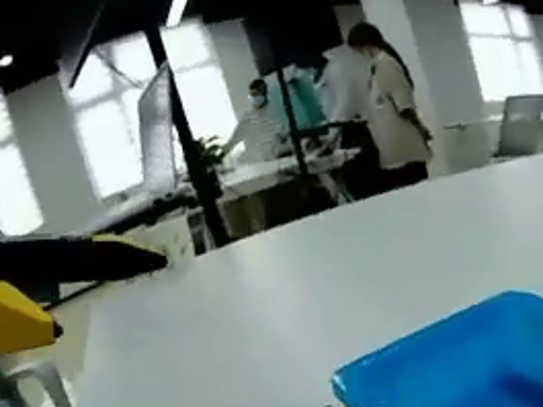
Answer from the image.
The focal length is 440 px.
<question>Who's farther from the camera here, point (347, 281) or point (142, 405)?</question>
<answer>Point (347, 281).</answer>
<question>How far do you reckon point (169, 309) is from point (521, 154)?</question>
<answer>2167 millimetres.</answer>
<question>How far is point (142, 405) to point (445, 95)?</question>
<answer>3960 millimetres.</answer>
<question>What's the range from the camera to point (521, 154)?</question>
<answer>2059 millimetres.</answer>
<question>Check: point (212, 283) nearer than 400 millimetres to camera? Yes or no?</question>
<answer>No.</answer>
